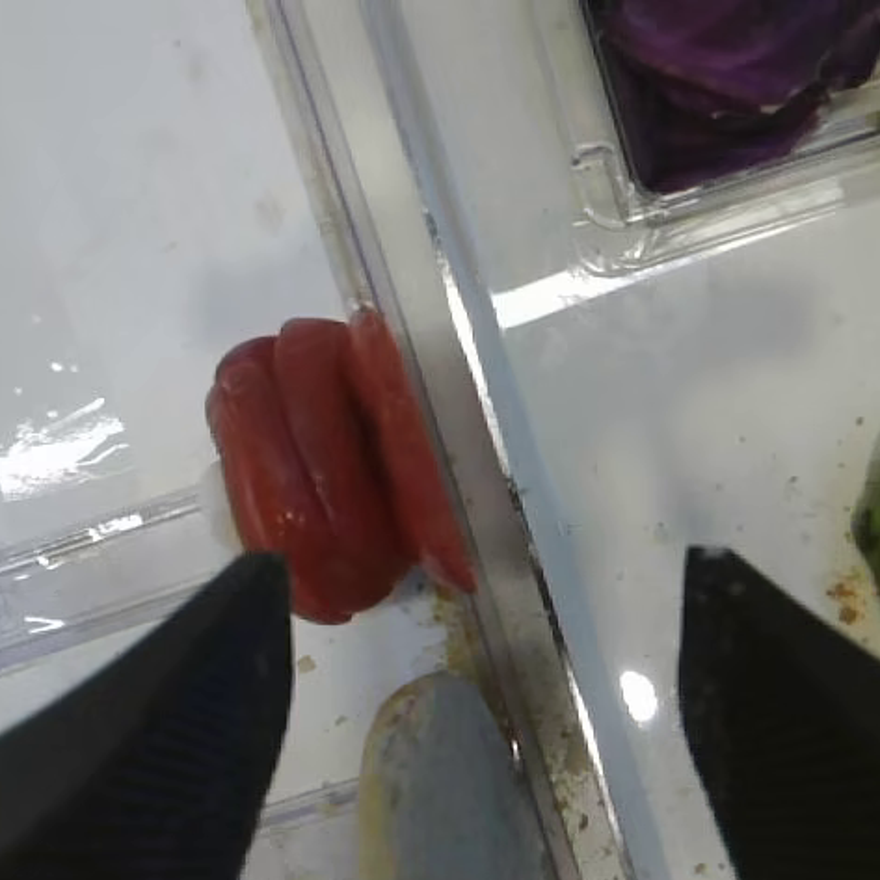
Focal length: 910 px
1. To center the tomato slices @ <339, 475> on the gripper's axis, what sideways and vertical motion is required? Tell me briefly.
It's 1.4 in to the left and 1.3 in down.
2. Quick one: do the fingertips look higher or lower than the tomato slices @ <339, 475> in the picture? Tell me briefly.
In the picture, the fingertips appear lower than the tomato slices @ <339, 475>.
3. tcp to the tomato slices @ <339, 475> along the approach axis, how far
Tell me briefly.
The tomato slices @ <339, 475>: 4.3 in.
